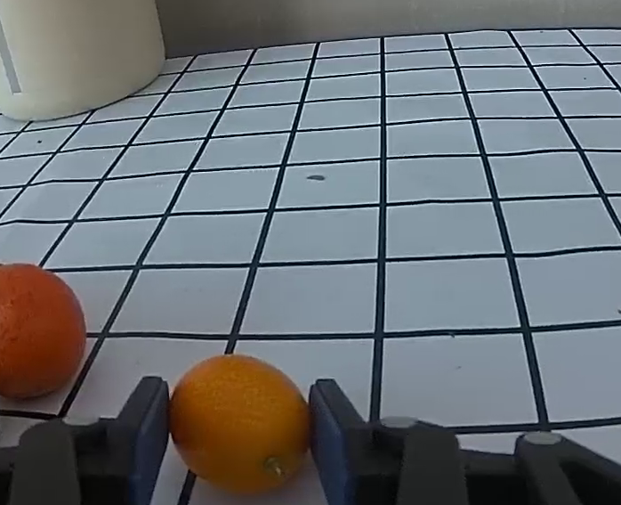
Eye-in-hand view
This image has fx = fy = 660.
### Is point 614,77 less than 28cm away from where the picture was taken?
no

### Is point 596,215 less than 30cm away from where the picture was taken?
yes

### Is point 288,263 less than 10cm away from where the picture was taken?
no

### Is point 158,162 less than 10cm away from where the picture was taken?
no

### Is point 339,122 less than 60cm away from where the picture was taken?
yes

